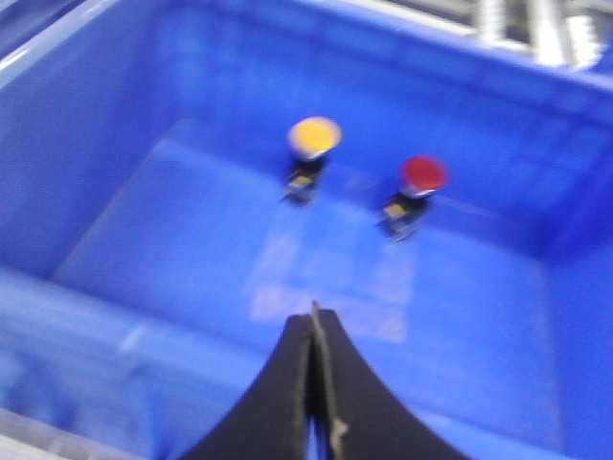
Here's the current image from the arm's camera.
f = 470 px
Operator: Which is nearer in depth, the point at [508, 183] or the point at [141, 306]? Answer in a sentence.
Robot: The point at [141, 306] is closer to the camera.
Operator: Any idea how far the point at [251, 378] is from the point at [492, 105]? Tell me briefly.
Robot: About 0.33 m.
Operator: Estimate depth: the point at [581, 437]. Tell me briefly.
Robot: Maybe 0.33 m.
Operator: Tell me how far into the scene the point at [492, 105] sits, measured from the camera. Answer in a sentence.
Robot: The depth is 0.41 m.
